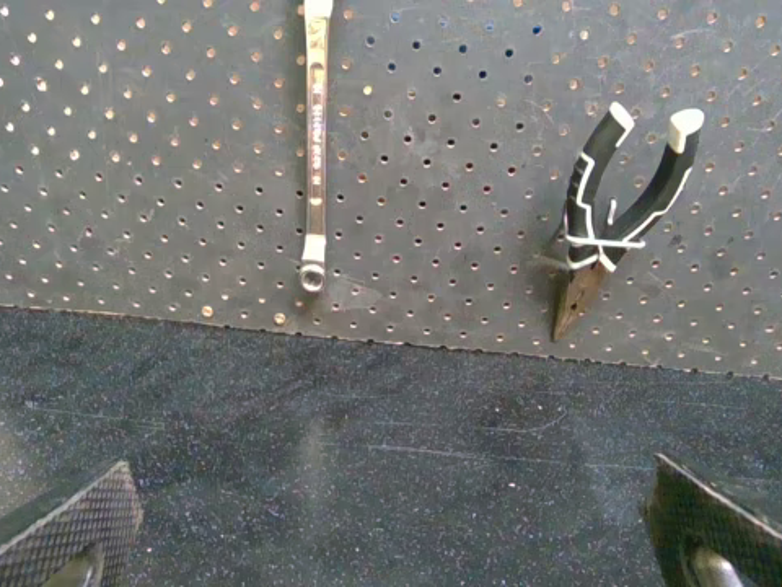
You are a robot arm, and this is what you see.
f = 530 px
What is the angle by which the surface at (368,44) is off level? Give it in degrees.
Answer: 86°
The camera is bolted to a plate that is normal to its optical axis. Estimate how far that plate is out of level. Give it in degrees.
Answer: 59°
